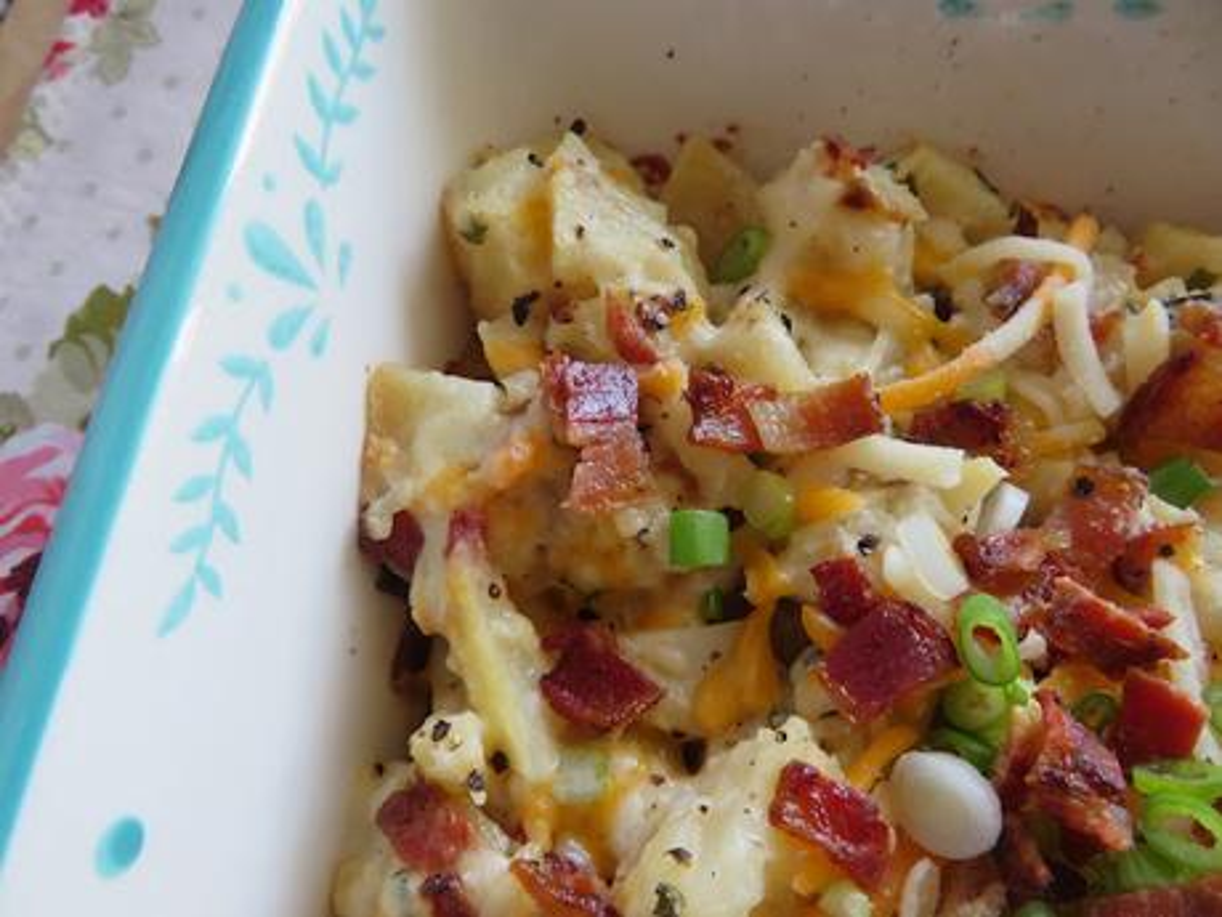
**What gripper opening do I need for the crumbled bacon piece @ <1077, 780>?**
It measures about 0.5in.

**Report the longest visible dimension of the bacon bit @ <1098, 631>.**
Somewhere around 0.8in.

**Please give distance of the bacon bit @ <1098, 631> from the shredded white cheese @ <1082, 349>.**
~1.9in

